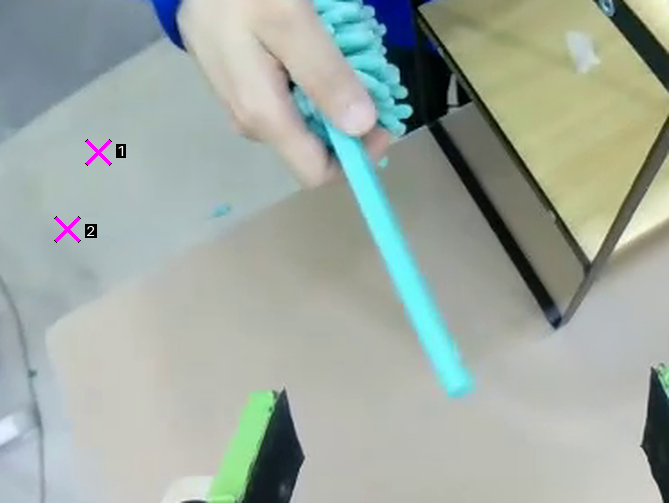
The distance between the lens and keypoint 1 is 1.7 metres.
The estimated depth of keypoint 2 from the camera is 1.7 metres.
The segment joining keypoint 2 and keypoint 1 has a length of 0.2 metres.
